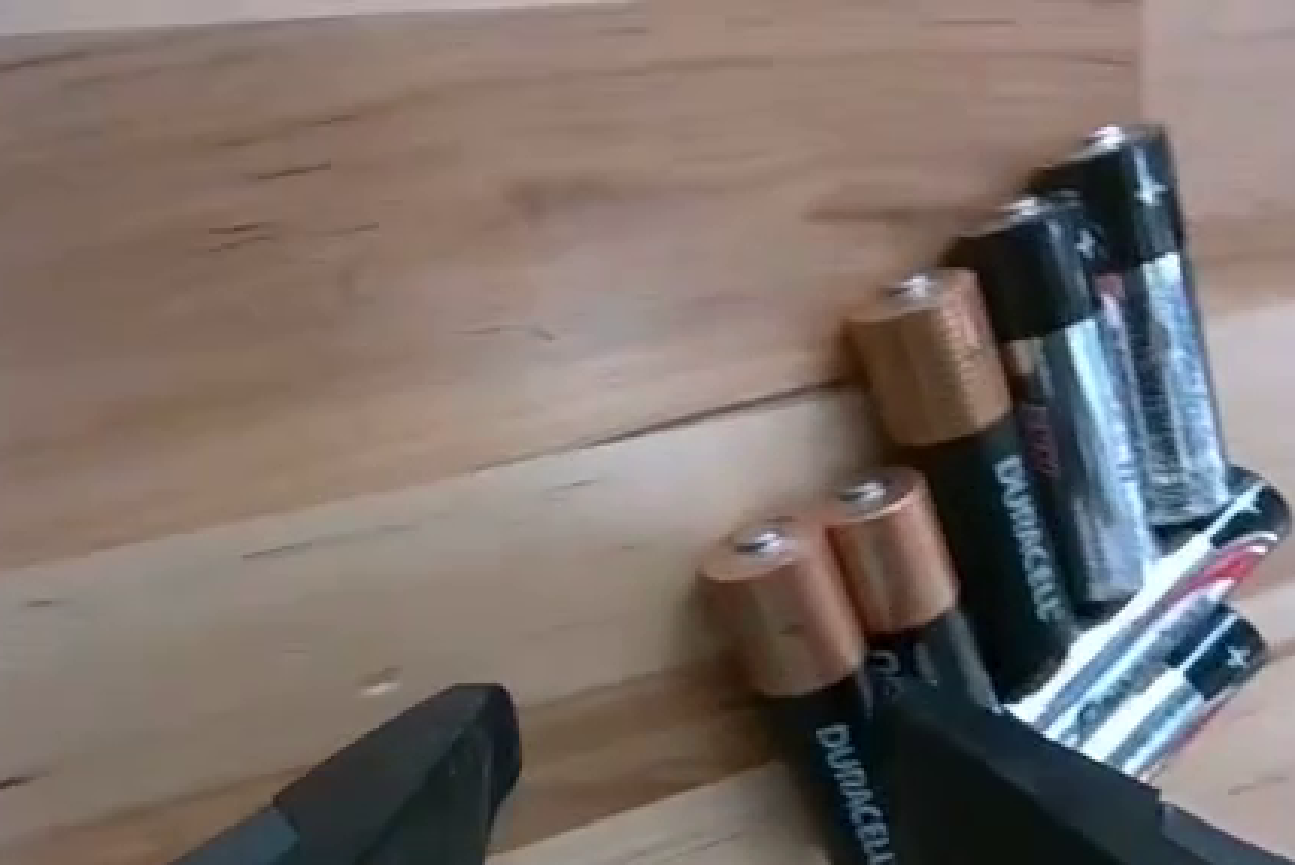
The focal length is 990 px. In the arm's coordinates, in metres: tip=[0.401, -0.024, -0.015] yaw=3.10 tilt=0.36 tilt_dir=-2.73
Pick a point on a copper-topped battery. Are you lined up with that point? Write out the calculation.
Copper-topped battery: pixel (768, 572)
Going straight down, the gripper lands at: (694, 726)
Gap right in the image ≈ 0.001 m
Gap up in the image ≈ 0.020 m
Image right, in the arm's axes = (cos(yaw), sin(yaw)) = (cos(3.10), sin(3.10)) = (-0.999, 0.042)
Image up, in the arm's axes = (-sin(yaw), cos(yaw)) = (-0.042, -0.999)
Move = gap right × image right + gap up × image up = 0.001 × (-0.999, 0.042) + 0.020 × (-0.042, -0.999) = (-0.002, -0.020) m
New position = tip + move = (0.401, -0.024) + (-0.002, -0.020) = (0.399, -0.044) m
Length of the move = √((-0.002)² + (-0.020)²) = 0.02010 m
Lined up (within 0.02 m)? 0.02010 ≥ 0.02, so no
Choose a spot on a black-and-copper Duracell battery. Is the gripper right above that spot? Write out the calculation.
Black-and-copper Duracell battery: pixel (923, 344)
Going straight down, the gripper lands at: (694, 726)
Gap right in the image ≈ 0.018 m
Gap up in the image ≈ 0.042 m
Image right, in the arm's axes = (cos(yaw), sin(yaw)) = (cos(3.10), sin(3.10)) = (-0.999, 0.042)
Image up, in the arm's axes = (-sin(yaw), cos(yaw)) = (-0.042, -0.999)
Move = gap right × image right + gap up × image up = 0.018 × (-0.999, 0.042) + 0.042 × (-0.042, -0.999) = (-0.020, -0.041) m
New position = tip + move = (0.401, -0.024) + (-0.020, -0.041) = (0.381, -0.065) m
Length of the move = √((-0.020)² + (-0.041)²) = 0.046 m
Lined up (within 0.02 m)? 0.046 ≥ 0.02, so no
